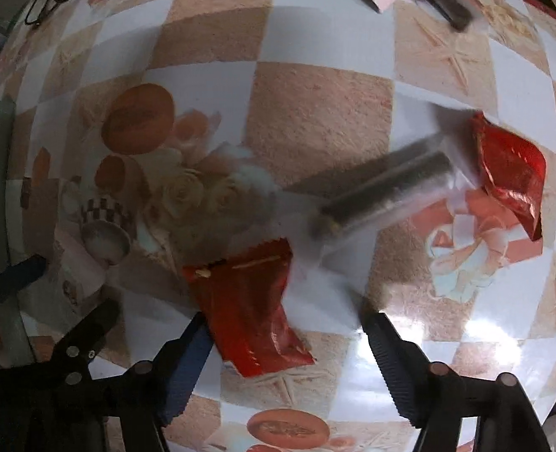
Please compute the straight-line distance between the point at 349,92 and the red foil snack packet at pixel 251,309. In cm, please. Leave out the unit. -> 11.6
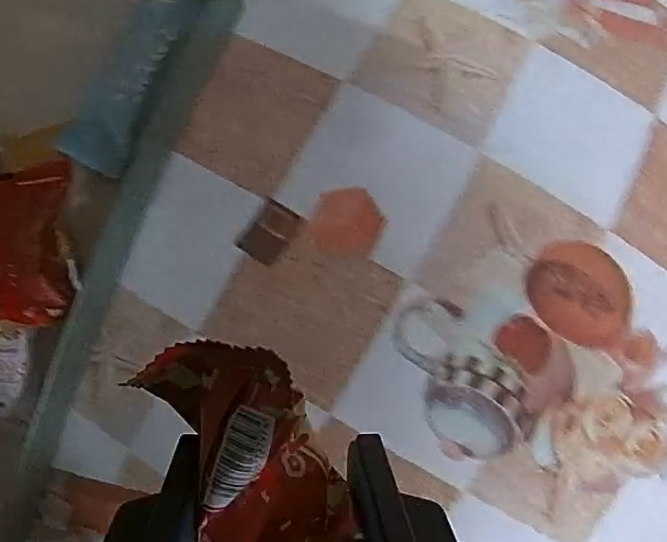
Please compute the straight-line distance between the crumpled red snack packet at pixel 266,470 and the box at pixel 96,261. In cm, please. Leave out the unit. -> 16.9
